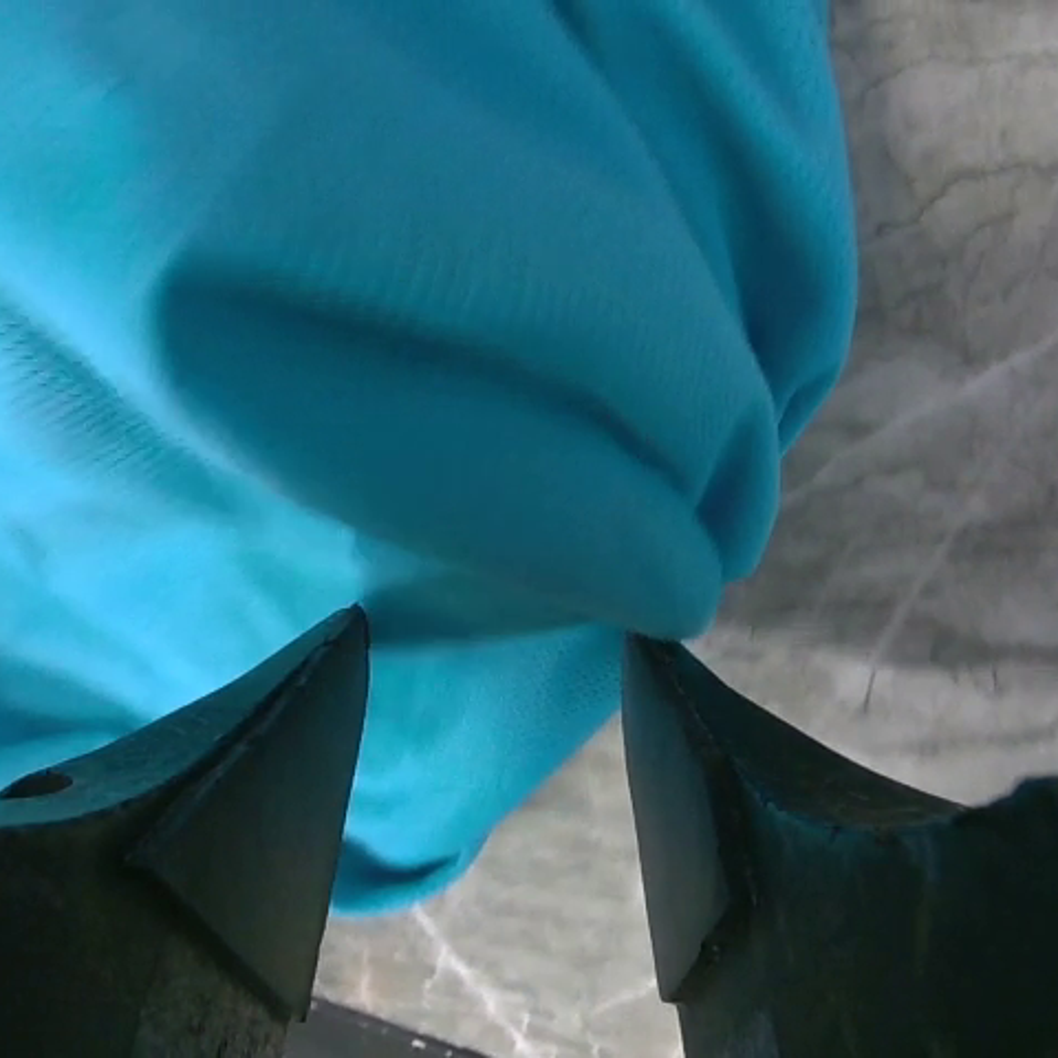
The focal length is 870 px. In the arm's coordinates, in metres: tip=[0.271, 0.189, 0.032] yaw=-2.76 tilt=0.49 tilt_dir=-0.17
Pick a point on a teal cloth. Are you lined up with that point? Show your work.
Teal cloth: at (228, 320)
Where the gripper would land: (491, 632)
Offset right in the picture ≈ -0.024 m
Offset up in the picture ≈ 0.061 m
Picture right, in the arm's axes = (cos(yaw), sin(yaw)) = (cos(-2.76), sin(-2.76)) = (-0.928, -0.372)
Picture up, in the arm's axes = (-sin(yaw), cos(yaw)) = (0.372, -0.928)
Move = offset right × picture right + offset up × picture up = -0.024 × (-0.928, -0.372) + 0.061 × (0.372, -0.928) = (0.045, -0.048) m
Goal = tip + move = (0.271, 0.189) + (0.045, -0.048) = (0.316, 0.141) m
Length of the move = √(0.045² + (-0.048)²) = 0.066 m
Lined up (within 0.02 m)? 0.066 ≥ 0.02, so no
